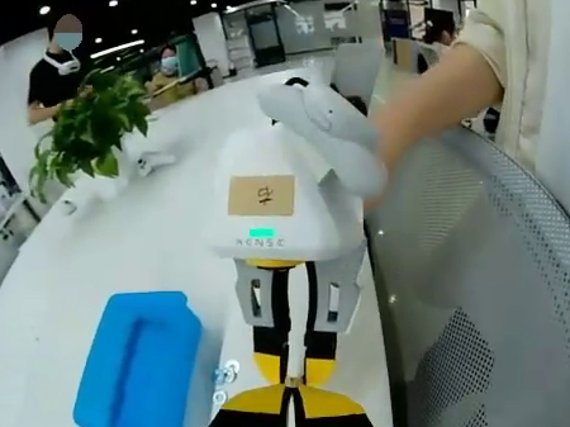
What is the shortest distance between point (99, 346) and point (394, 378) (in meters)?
0.326

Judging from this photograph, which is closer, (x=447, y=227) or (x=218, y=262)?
(x=447, y=227)

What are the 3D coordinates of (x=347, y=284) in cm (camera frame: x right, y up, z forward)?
(3.8, -4.2, 15.3)

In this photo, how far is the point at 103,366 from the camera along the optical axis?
0.695 feet

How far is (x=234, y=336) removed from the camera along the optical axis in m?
0.254

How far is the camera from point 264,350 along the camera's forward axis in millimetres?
168

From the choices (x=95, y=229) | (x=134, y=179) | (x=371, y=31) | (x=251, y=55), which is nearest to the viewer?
(x=95, y=229)

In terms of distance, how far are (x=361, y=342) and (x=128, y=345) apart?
0.271 metres

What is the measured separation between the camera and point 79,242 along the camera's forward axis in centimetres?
50.1

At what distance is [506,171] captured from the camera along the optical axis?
0.536 feet

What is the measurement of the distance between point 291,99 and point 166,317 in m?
0.285

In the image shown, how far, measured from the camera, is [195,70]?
152.5 centimetres

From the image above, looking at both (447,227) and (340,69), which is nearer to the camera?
(447,227)

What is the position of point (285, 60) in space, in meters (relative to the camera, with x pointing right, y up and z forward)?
(-0.017, 3.102, 4.750)

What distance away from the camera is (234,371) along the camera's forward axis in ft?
0.730

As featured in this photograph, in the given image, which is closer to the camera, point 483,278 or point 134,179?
point 483,278

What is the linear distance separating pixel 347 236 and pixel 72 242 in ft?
2.281

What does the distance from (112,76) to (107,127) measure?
0.147 metres

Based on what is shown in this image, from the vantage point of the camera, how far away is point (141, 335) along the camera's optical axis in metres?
0.273

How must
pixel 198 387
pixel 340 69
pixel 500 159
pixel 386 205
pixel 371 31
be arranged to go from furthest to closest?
pixel 371 31, pixel 340 69, pixel 386 205, pixel 198 387, pixel 500 159

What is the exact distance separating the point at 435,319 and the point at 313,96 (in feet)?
0.757

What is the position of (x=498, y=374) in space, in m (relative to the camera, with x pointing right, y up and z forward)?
(0.160, -0.112, 0.124)

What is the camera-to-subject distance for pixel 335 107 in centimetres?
8.1
